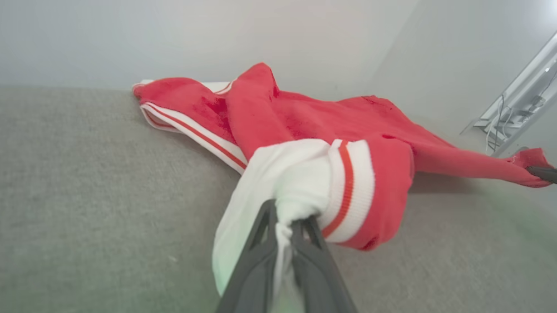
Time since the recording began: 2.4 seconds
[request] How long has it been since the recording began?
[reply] It has been 2.4 seconds since the recording began.
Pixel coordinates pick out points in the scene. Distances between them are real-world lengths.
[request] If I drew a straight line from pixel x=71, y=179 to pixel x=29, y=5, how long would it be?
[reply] Somewhere around 25.1 cm.
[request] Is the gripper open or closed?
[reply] The gripper is closed, pinching some white fabric.
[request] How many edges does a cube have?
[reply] Twelve edges
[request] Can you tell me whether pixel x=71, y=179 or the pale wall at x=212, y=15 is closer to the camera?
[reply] I'd say pixel x=71, y=179.
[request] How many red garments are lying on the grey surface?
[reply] There is one red garment.
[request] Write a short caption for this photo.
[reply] A gripper holds the white part of a red garment with striped trim on a grey surface.
